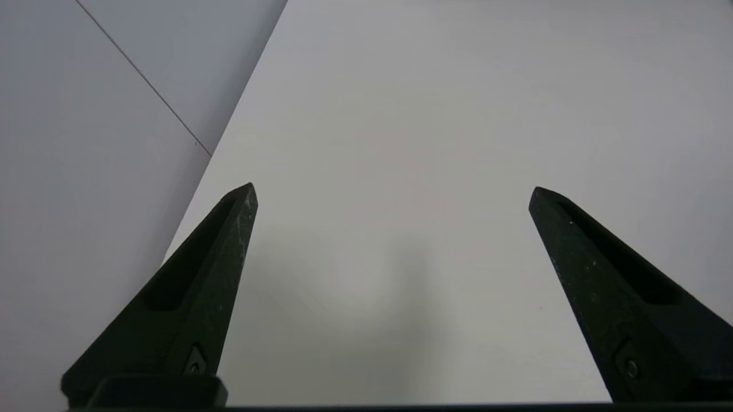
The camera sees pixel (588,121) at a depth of 0.259 m.
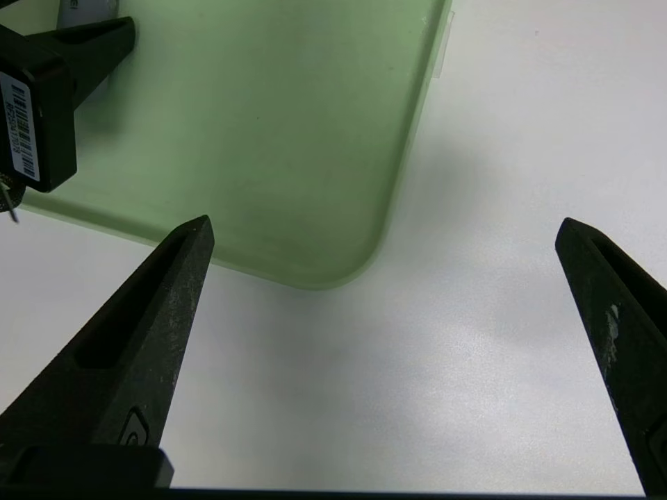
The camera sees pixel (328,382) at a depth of 0.228 m.
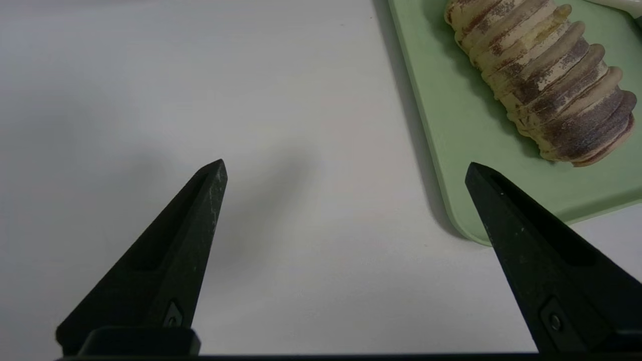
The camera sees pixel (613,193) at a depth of 0.245 m.
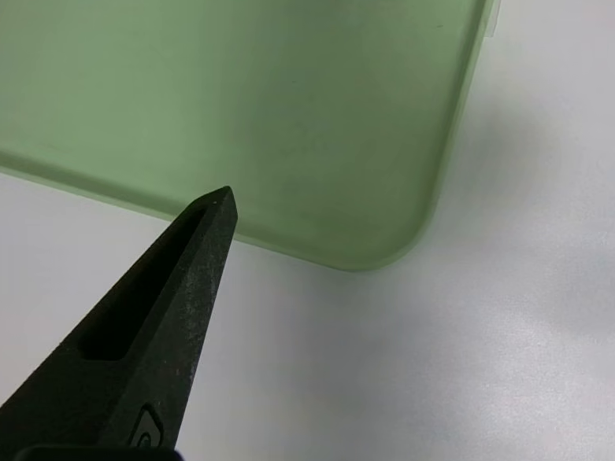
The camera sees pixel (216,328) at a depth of 0.246 m.
